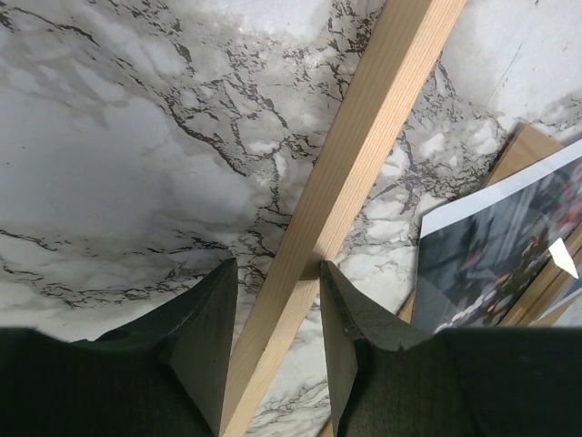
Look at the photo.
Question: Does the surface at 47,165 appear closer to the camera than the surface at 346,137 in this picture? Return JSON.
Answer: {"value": true}

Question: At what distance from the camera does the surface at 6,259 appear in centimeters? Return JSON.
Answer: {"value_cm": 10.7}

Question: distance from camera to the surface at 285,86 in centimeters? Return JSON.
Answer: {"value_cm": 12.1}

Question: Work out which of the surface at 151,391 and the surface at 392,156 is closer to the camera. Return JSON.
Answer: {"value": "surface at 151,391"}

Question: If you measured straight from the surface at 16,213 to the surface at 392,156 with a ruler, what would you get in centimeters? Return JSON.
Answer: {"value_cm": 14.3}

